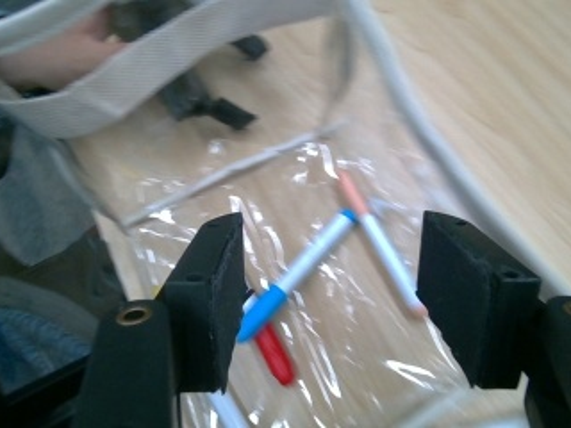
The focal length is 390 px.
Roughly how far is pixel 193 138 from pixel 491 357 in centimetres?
32.9

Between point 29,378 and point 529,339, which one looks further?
point 29,378

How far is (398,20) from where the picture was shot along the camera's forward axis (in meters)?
0.409

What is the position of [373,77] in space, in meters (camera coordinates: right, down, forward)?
(0.088, -0.135, 0.381)

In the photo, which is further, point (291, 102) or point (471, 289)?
point (291, 102)

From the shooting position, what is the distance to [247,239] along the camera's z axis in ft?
1.056

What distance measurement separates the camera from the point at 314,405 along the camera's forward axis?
0.897 ft

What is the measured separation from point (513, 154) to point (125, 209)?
1.135ft

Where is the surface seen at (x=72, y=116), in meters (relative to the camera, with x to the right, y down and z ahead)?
(-0.096, -0.044, 0.178)

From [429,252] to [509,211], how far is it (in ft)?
0.898

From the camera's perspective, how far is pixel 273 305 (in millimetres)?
279

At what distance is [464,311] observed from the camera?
7.9 cm

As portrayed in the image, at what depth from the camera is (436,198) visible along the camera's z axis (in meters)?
0.330

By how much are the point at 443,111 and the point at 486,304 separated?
0.333 meters

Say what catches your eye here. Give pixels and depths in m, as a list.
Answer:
- blue-capped marker (302, 271): 0.295 m

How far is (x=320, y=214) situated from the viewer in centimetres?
32.7

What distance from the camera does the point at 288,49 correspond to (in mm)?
401

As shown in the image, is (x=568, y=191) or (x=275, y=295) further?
(x=568, y=191)
